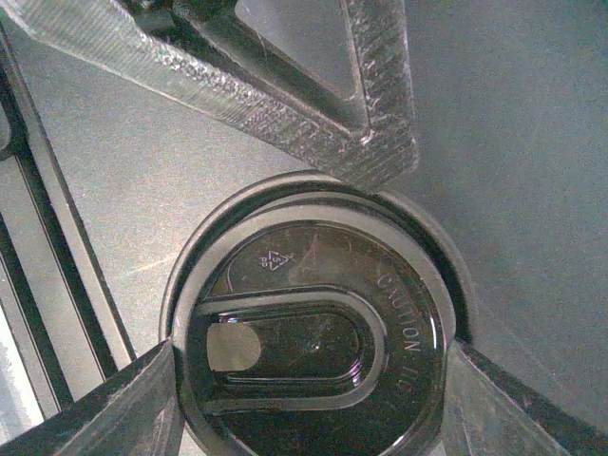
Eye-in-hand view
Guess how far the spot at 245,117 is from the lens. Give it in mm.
The distance from the camera to the spot at 245,117 is 73 mm.
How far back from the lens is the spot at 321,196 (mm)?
The image puts the spot at 321,196 at a depth of 88 mm.
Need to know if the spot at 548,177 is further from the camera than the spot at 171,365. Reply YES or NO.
YES
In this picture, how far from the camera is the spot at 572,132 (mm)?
Seen from the camera, the spot at 572,132 lies at a depth of 187 mm.
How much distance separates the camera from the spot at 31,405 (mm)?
The image puts the spot at 31,405 at a depth of 197 mm.
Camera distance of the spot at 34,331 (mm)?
The spot at 34,331 lies at roughly 200 mm from the camera.
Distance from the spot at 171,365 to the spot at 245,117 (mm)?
Measured in 3D, the distance from the spot at 245,117 to the spot at 171,365 is 57 mm.
